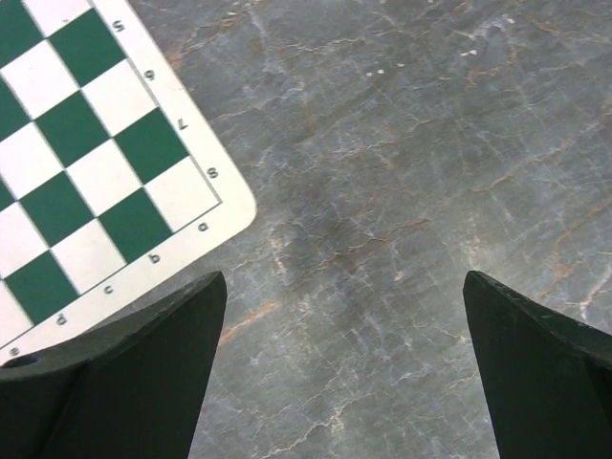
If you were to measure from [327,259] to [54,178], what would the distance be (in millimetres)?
184

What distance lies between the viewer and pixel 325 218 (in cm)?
26.8

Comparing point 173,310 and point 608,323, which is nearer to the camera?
point 173,310

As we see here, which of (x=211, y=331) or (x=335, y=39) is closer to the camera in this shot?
(x=211, y=331)

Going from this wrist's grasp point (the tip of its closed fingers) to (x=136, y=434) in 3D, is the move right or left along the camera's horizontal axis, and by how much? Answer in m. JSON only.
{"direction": "left", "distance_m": 0.049}

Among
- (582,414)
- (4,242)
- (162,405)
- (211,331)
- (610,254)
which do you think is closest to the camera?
(582,414)

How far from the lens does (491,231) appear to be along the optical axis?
0.842 ft

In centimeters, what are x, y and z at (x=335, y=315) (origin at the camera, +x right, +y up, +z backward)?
(1.9, -5.6, -26.9)

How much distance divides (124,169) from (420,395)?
241mm

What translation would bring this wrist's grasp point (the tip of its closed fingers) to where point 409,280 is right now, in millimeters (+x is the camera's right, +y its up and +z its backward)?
(53, -14, -114)

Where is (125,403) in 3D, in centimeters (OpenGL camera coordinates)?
(-3.6, -3.5, -8.6)

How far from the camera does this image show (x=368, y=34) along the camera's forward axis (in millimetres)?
262

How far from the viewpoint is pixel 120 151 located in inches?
10.99

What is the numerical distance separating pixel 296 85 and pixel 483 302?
193mm

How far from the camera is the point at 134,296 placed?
0.923 feet

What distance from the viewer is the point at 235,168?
272mm

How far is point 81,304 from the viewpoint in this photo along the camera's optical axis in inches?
11.22

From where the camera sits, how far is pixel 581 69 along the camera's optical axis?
248 millimetres

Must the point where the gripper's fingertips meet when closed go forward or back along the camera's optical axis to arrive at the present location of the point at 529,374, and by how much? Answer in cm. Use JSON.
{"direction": "back", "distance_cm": 5.7}

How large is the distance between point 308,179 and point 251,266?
6.7 centimetres

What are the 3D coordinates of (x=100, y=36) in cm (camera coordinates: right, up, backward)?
(-13.0, 12.3, -27.9)

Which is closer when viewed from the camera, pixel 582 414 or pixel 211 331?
pixel 582 414

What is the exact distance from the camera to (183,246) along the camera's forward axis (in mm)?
277

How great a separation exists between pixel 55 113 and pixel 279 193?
153 mm

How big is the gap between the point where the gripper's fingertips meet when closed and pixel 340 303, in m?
0.123

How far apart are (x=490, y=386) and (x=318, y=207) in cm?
16.8

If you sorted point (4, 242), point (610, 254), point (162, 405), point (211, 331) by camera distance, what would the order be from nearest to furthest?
point (162, 405), point (211, 331), point (610, 254), point (4, 242)
